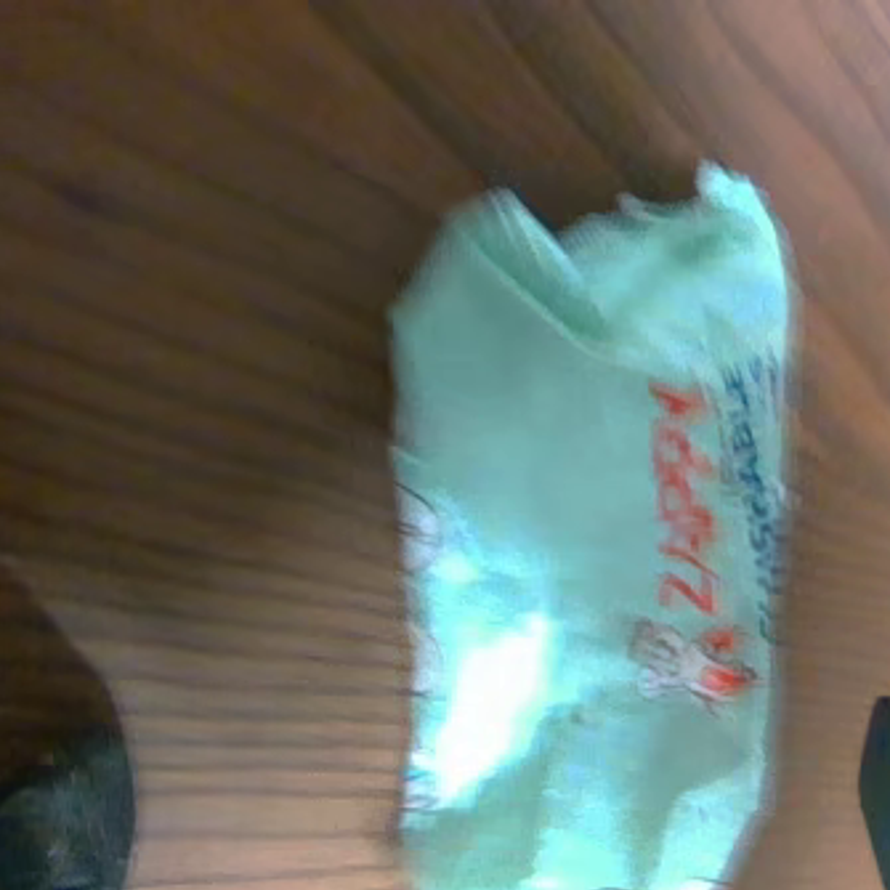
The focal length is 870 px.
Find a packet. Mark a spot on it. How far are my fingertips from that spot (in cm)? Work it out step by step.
Where the fingertips would meet: at (468, 790), depth ≈ 9.5 cm
Packet: at (593, 344), depth ≈ 10.3 cm
Forward = object depth - fingertip depth = 10.3 - 9.5 = 0.8 cm
Right of the fingertips ≈ 1.5 cm
Down from the fingertips ≈ -5.0 cm
Distance = √(forward² + right² + down²) = √(0.8² + 1.5² + (-5.0)²) = 5.3 cm
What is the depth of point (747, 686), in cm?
11.3
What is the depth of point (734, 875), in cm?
20.0
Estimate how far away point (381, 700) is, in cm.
12.0
